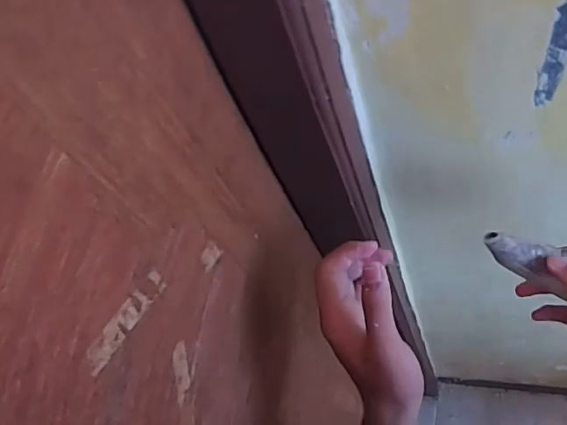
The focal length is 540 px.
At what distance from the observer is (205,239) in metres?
0.377

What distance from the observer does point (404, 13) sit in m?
0.348

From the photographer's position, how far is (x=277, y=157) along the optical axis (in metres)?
0.469

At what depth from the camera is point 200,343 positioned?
1.230ft

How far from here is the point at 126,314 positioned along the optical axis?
0.296 m
